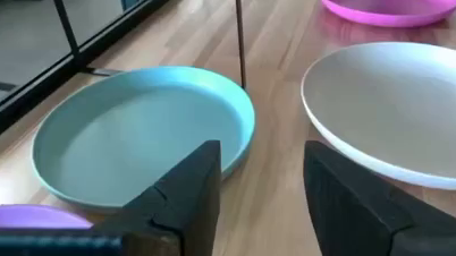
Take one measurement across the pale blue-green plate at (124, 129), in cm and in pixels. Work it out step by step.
True size ≈ 18.1 cm
Edges: (35, 165), (250, 101)
Apparent size = √((250 - 35)² + (165 - 101)²) = 224 px
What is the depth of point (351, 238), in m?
0.075
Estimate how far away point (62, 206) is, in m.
0.268
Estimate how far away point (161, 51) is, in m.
0.472
